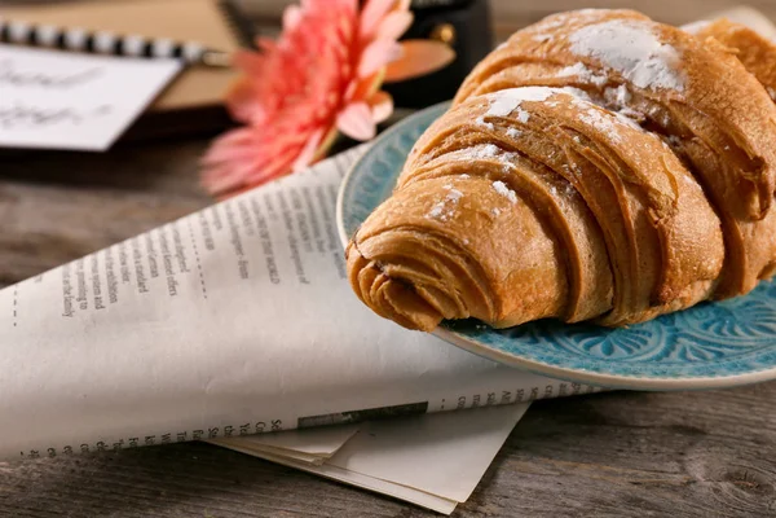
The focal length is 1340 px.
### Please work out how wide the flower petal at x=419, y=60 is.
1.7 centimetres.

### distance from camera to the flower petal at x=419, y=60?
63.8 centimetres.

